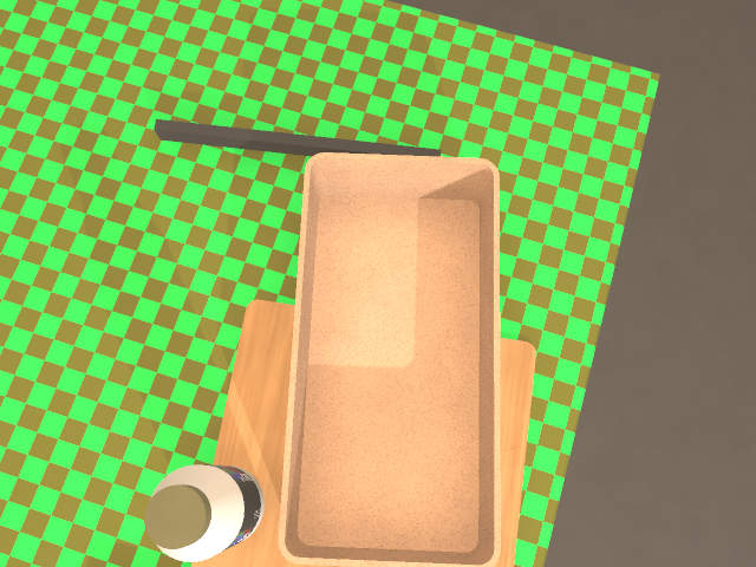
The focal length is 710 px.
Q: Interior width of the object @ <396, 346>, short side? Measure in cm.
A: 12 centimeters
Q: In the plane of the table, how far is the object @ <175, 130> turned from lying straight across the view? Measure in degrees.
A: 7°
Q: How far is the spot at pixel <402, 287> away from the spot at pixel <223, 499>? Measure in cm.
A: 19 centimeters
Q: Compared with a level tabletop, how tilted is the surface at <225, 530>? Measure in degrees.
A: 63°
